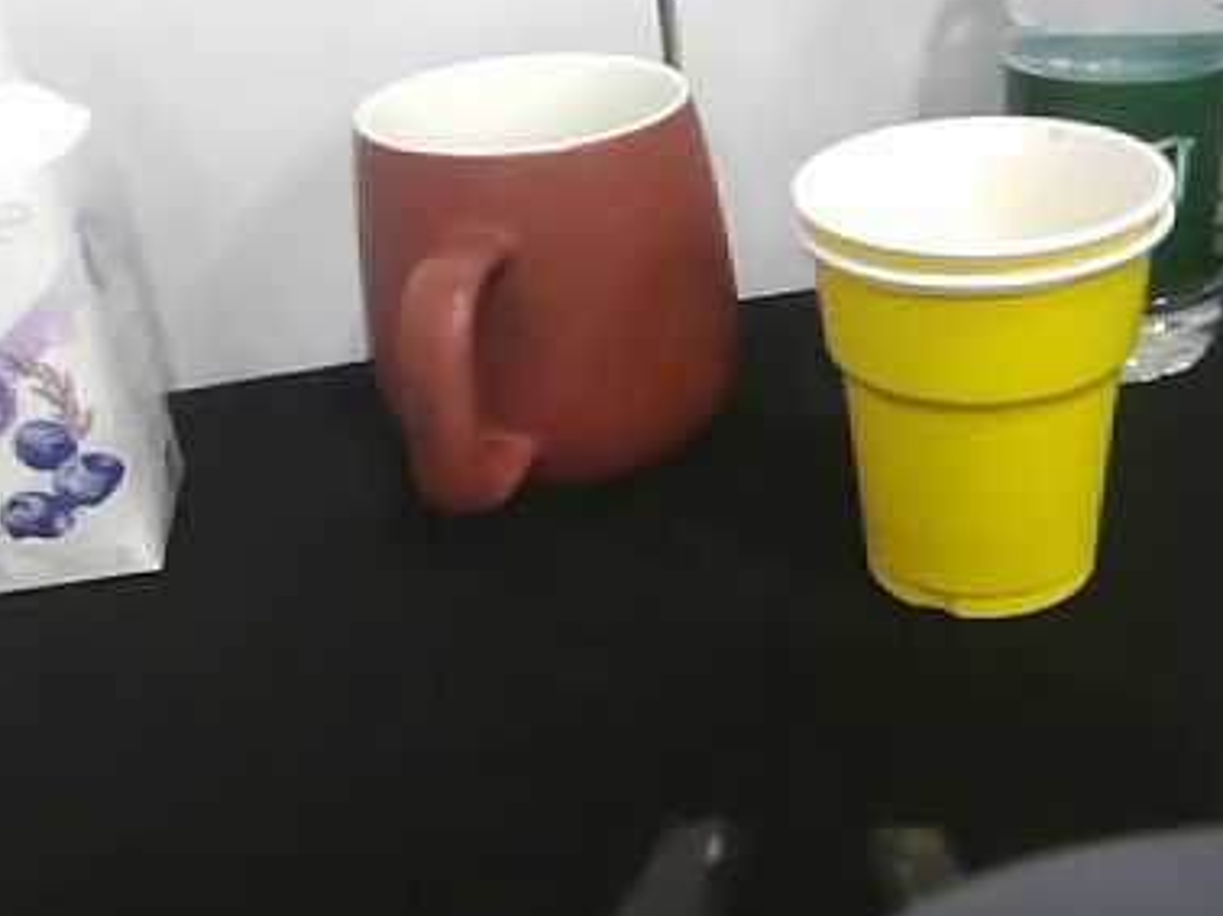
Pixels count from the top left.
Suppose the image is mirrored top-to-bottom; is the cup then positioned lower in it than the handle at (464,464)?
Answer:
yes
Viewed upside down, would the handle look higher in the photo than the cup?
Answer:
yes
